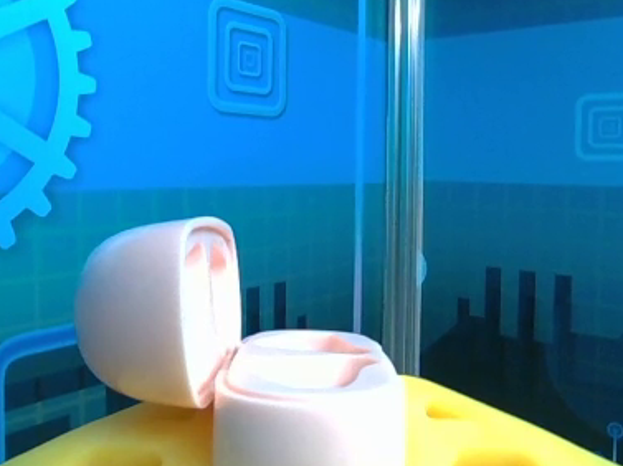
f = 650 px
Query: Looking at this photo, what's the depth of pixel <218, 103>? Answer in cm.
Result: 62.9cm
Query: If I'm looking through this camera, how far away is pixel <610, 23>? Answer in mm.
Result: 707mm
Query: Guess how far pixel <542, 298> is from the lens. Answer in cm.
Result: 78.6cm
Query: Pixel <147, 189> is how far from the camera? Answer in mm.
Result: 570mm
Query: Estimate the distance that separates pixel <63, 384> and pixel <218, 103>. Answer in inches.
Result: 11.5in
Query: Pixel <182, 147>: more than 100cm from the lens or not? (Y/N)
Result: N
